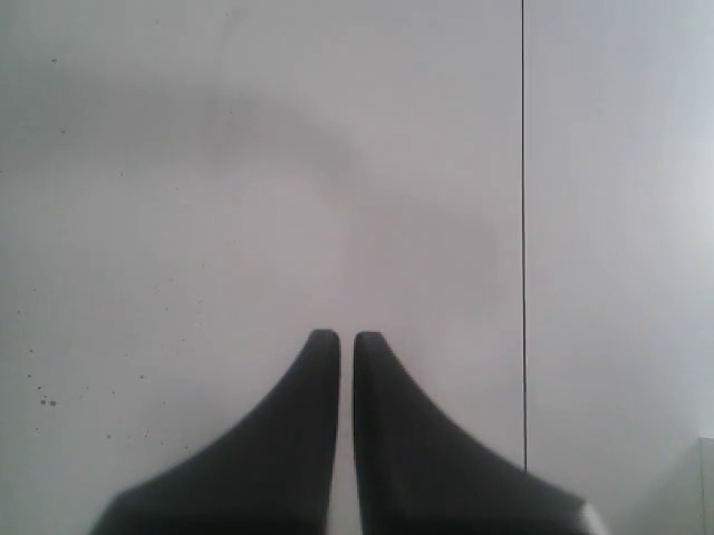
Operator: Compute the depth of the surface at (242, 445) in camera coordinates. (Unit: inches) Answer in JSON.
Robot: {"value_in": 2.7}
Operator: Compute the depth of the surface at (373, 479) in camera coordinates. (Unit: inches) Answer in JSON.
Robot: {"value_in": 2.7}
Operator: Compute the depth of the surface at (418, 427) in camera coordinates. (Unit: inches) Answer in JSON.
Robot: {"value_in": 3.0}
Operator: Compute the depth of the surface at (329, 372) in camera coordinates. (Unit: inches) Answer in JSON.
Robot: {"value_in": 3.8}
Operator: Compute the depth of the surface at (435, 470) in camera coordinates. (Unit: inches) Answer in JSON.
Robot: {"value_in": 2.5}
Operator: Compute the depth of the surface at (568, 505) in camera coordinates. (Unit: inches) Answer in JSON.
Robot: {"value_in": 2.2}
